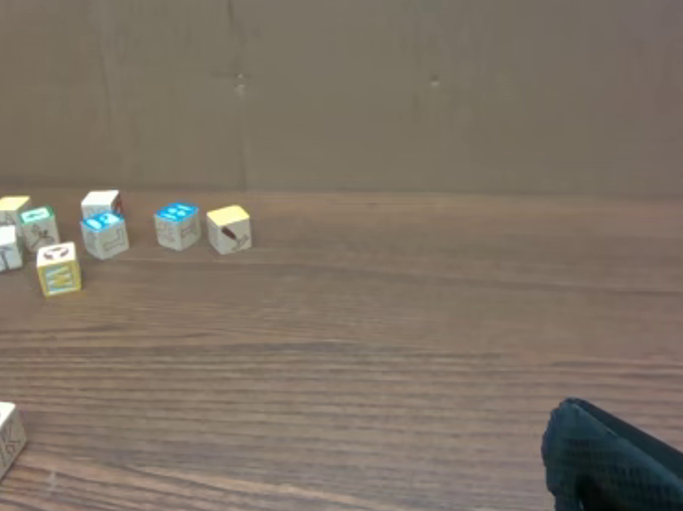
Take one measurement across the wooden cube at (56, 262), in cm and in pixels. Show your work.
Actual size ≈ 3.8 cm
Edges: (53, 246), (62, 292)
Size in pixels = √((62 − 53)² + (292 − 246)²) = 47 px
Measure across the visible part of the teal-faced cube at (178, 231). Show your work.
Actual size ≈ 4.2 cm
Edges: (178, 203), (178, 249)
Size in pixels = 249 − 203 = 46 px
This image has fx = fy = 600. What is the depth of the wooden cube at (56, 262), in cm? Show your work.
Distance from the camera = focal length × actual size / size in pixels = 600 × 3.8 / 47 = 48.5 cm
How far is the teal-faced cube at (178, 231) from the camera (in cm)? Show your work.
Distance from the camera = focal length × actual size / size in pixels = 600 × 4.2 / 46 = 54.8 cm
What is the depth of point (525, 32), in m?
0.533
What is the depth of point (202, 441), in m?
0.336
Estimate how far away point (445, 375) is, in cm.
36.9
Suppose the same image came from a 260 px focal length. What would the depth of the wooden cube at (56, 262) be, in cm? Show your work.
Distance from the camera = focal length × actual size / size in pixels = 260 × 3.8 / 47 = 21.0 cm
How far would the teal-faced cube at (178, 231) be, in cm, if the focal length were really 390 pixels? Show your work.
Distance from the camera = focal length × actual size / size in pixels = 390 × 4.2 / 46 = 35.6 cm
